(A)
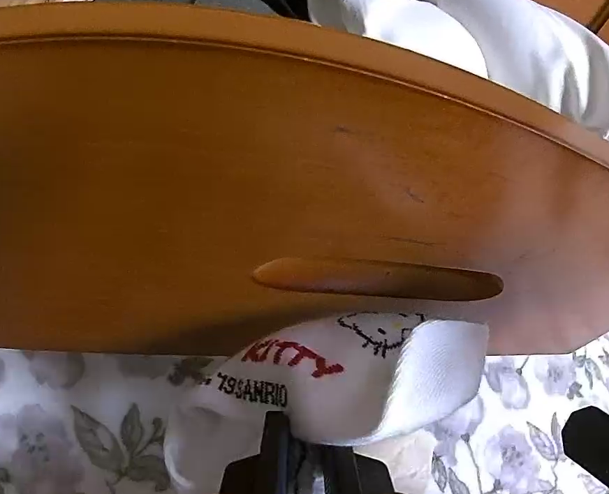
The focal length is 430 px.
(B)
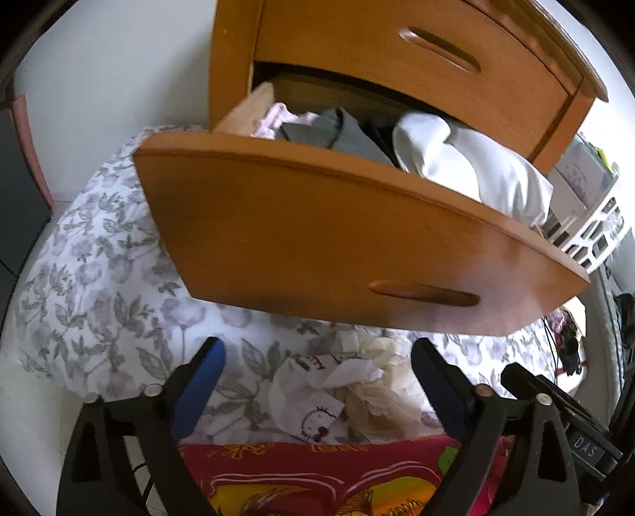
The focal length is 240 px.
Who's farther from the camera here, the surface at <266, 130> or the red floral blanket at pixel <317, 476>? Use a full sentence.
Depth comparison of the surface at <266, 130> and the red floral blanket at pixel <317, 476>: the farther is the surface at <266, 130>.
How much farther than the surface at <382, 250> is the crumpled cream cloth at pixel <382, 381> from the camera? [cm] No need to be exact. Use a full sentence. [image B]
The depth of the crumpled cream cloth at pixel <382, 381> minus the depth of the surface at <382, 250> comes out to 16 centimeters.
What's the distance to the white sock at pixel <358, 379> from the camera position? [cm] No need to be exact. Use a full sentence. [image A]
By my estimate, the white sock at pixel <358, 379> is 10 centimeters from the camera.
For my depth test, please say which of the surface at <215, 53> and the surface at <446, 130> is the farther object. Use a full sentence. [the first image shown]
Depth comparison of the surface at <215, 53> and the surface at <446, 130>: the farther is the surface at <446, 130>.
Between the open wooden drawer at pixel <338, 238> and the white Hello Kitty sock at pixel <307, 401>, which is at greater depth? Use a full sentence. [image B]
Of the open wooden drawer at pixel <338, 238> and the white Hello Kitty sock at pixel <307, 401>, the one sitting further away is the white Hello Kitty sock.
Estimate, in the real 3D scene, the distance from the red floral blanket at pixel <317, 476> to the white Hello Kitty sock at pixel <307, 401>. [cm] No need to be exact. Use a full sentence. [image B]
The vector from the red floral blanket at pixel <317, 476> to the white Hello Kitty sock at pixel <307, 401> has a length of 16 centimeters.
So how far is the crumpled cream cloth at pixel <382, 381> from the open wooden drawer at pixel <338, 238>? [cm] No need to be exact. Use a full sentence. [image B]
The vector from the crumpled cream cloth at pixel <382, 381> to the open wooden drawer at pixel <338, 238> has a length of 24 centimeters.
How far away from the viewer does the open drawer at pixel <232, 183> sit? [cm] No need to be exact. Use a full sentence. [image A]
In camera coordinates, the open drawer at pixel <232, 183> has a depth of 10 centimeters.
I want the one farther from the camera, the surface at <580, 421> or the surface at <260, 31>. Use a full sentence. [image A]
Between the surface at <580, 421> and the surface at <260, 31>, the object deeper in the scene is the surface at <580, 421>.
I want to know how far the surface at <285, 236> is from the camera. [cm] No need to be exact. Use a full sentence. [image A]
The picture puts the surface at <285, 236> at a depth of 12 centimeters.
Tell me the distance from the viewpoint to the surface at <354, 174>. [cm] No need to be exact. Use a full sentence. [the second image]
In camera coordinates, the surface at <354, 174> has a depth of 9 centimeters.
